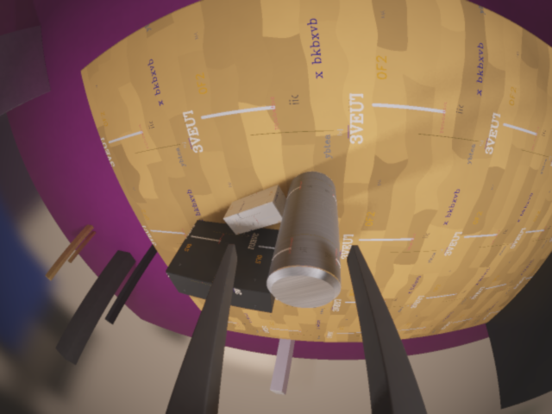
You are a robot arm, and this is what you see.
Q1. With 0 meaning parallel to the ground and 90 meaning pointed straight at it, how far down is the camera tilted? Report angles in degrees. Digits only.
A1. 51

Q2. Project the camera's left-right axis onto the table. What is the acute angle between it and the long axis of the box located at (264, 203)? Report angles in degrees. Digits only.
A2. 28

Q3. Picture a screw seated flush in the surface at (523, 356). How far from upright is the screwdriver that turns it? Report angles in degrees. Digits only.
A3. 90

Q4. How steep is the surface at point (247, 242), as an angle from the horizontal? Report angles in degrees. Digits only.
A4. 90

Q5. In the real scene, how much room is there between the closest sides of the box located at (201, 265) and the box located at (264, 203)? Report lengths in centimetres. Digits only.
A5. 1.5

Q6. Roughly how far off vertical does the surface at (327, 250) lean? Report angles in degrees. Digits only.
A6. 0

